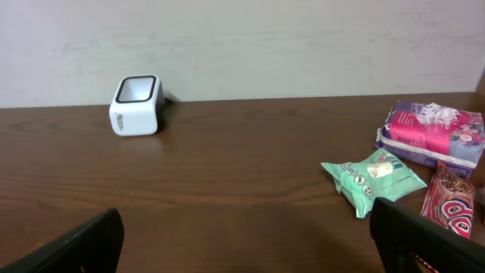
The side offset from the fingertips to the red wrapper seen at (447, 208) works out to 23.8 centimeters right.
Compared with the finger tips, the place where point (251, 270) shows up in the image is lower.
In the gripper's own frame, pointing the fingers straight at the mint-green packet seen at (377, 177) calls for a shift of 17.1 centimeters right and 10.4 centimeters down.
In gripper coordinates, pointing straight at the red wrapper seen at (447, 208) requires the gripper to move down.
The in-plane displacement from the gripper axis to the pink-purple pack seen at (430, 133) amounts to 27.4 centimeters right and 7.2 centimeters down.
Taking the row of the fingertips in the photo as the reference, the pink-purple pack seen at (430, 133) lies above it.
